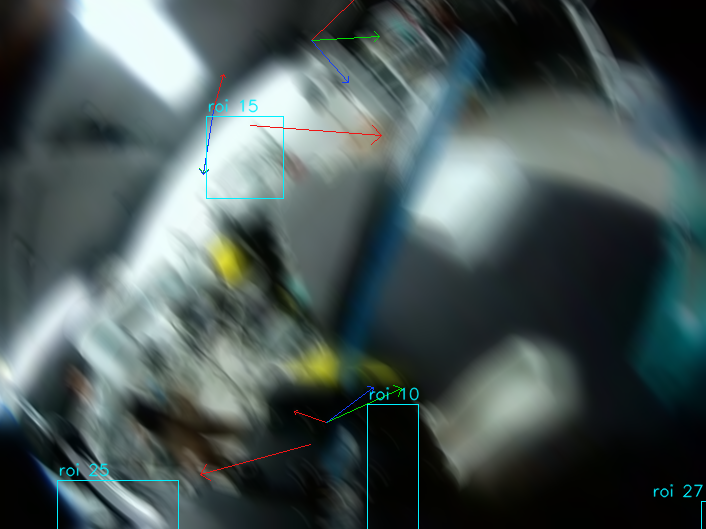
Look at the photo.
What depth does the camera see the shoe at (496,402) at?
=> 0.7 feet
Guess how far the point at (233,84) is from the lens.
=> 9.8 feet
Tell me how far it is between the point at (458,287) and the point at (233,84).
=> 16.2 feet
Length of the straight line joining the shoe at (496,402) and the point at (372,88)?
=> 17.8 feet
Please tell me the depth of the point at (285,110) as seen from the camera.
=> 11.9 feet
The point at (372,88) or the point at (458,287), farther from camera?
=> the point at (372,88)
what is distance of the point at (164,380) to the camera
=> 9.8 feet
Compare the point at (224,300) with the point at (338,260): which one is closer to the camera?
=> the point at (338,260)
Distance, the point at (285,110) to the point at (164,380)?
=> 18.5 feet
